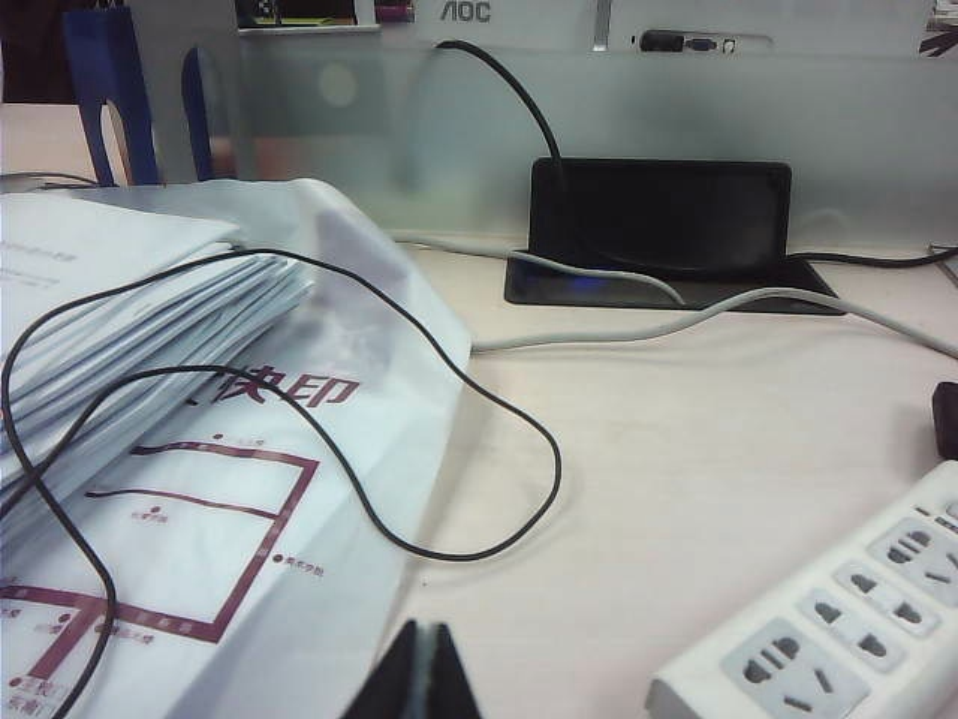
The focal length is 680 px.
State the lateral offset of the power strip at pixel (853, 640) with respect to the gripper tips. I need it in centimetres. Format: JSON Use signs: + is left.
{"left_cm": -13.1}
Suppose you drive the end effector forward by 20 cm. Would you still come up short of the power strip at pixel (853, 640)? Format: JSON
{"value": false}
Along the gripper frame's vertical axis, how far is the power strip at pixel (853, 640) from where the gripper points, in centimetres? Format: JSON Positive means down.
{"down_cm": 11.5}
